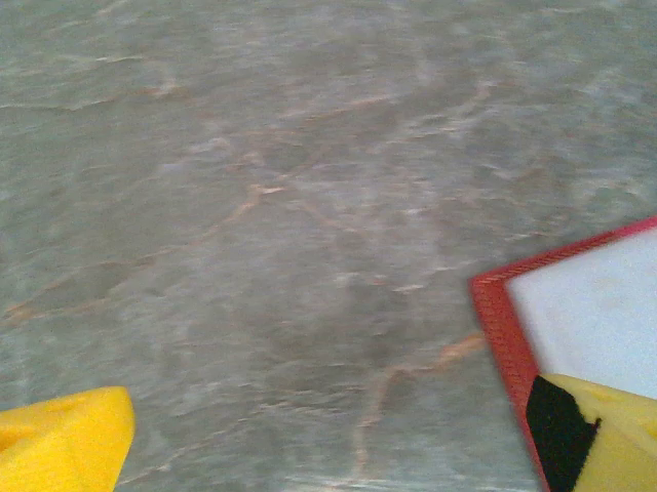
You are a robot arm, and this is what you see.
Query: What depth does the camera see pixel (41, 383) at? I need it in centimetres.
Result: 17.8 centimetres
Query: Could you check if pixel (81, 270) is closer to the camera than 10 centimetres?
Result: no
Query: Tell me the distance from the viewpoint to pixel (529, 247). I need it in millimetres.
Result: 159 millimetres
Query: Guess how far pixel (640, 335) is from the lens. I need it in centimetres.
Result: 14.9 centimetres
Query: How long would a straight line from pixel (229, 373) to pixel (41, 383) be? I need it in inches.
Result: 3.4 inches
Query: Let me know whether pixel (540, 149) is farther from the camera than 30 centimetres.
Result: no
